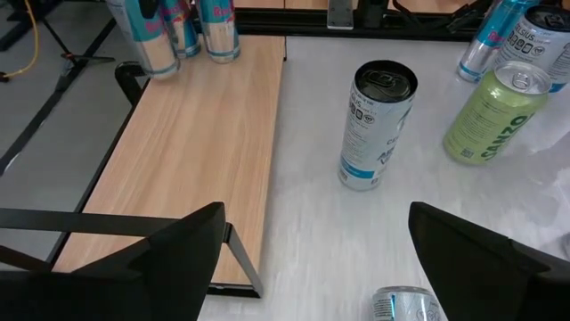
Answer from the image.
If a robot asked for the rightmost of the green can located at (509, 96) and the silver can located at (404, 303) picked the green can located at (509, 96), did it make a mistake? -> no
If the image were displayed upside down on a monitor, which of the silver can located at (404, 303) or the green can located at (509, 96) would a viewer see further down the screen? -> the green can
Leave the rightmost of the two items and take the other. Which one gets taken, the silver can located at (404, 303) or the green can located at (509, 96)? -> the silver can
